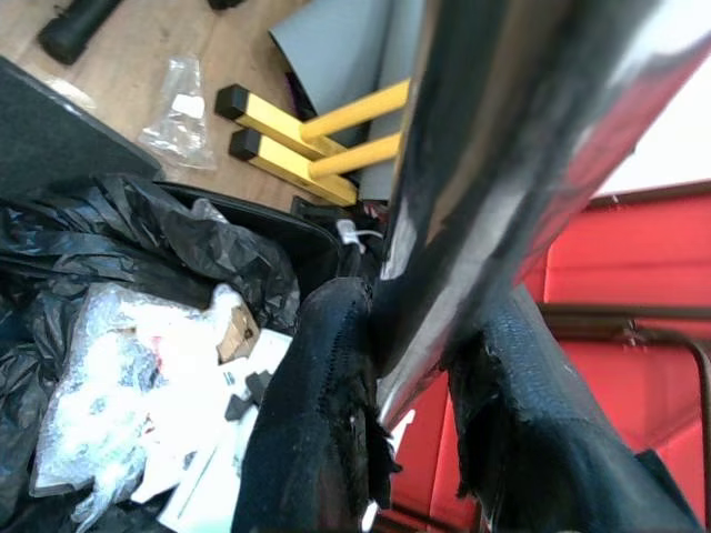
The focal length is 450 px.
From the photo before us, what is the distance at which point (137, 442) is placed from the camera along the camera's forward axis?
22.07 inches

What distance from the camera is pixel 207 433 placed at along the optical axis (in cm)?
60.2

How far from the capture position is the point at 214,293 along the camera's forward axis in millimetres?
668

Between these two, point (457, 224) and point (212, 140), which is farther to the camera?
point (212, 140)

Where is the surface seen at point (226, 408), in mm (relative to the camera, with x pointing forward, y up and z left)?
(628, -205, 183)

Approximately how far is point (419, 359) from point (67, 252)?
56.6 cm

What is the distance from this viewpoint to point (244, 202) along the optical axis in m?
0.63

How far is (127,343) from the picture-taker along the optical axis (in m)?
0.58

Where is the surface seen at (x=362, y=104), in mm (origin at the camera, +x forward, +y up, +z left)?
(854, 296, -10)

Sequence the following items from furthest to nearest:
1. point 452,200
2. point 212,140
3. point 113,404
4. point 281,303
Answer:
point 212,140
point 281,303
point 113,404
point 452,200

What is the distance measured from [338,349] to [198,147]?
85.5 centimetres

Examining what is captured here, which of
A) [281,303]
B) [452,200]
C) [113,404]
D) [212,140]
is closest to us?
[452,200]

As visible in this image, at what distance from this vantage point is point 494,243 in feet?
0.21

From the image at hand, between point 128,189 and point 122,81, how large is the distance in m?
0.32

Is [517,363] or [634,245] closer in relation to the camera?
[517,363]

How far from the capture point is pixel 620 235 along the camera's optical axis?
0.76 meters

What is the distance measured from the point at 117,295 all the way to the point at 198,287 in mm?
110

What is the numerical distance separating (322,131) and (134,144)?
357 mm

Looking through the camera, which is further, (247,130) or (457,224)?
(247,130)

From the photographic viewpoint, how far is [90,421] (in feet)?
1.79

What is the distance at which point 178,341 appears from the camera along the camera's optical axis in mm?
614

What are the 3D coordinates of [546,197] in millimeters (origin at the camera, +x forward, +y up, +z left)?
(56, 8, -23)

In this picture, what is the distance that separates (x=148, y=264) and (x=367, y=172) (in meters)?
0.48
